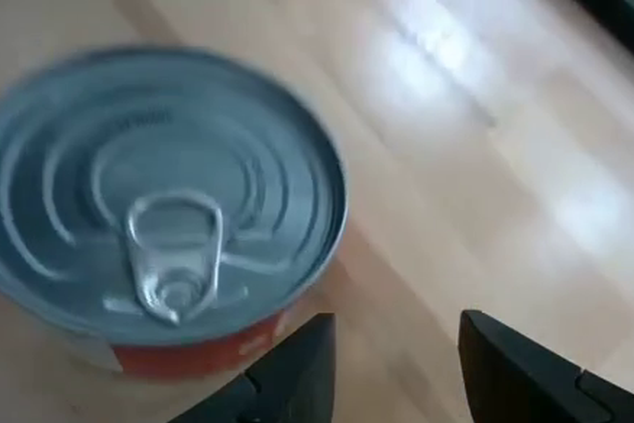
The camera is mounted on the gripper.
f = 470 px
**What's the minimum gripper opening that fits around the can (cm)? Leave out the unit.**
8.2

